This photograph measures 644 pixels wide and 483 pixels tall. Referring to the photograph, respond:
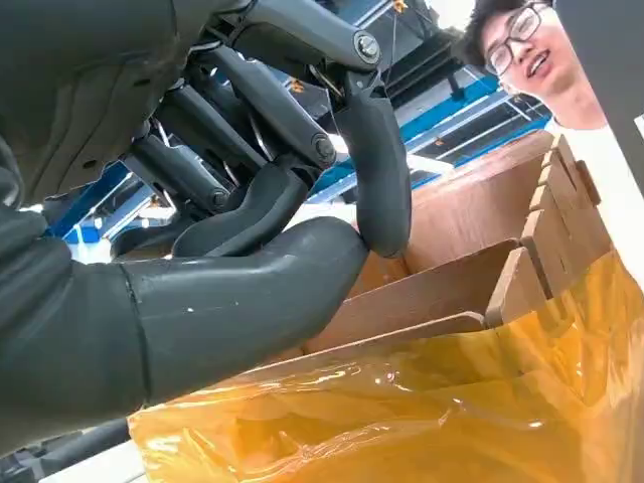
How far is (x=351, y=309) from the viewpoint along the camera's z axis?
157mm

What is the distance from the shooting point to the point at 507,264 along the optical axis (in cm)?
10.5

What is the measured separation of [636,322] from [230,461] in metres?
0.166

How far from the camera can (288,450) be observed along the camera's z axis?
0.445ft

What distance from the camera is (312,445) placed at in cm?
12.8

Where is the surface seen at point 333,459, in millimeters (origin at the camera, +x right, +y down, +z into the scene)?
(3, 62, 121)

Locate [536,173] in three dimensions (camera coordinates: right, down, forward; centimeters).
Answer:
(9.9, -3.1, 19.3)

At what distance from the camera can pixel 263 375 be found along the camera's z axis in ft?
0.464

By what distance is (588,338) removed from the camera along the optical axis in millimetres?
112

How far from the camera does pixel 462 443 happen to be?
95mm

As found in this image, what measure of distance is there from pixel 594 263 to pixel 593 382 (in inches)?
2.78

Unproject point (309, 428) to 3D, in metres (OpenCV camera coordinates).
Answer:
(-0.004, 0.056, 0.129)

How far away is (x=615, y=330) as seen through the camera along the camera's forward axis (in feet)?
0.445

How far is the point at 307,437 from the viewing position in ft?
0.426

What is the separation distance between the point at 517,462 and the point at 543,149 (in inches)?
6.50

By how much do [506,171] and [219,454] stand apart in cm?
17.3

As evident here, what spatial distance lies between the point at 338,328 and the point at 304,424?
41 millimetres
